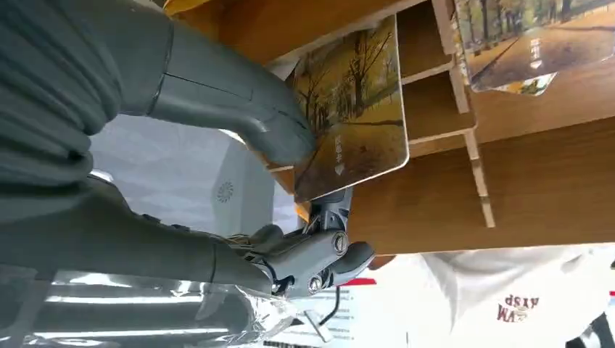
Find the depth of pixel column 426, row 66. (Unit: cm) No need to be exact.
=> approx. 11 cm
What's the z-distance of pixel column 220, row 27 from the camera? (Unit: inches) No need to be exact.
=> approx. 6 in
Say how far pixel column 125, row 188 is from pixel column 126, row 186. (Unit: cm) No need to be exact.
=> approx. 7 cm
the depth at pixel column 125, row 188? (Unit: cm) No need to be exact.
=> approx. 299 cm
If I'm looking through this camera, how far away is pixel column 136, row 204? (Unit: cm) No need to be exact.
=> approx. 341 cm
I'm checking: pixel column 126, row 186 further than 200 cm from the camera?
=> yes
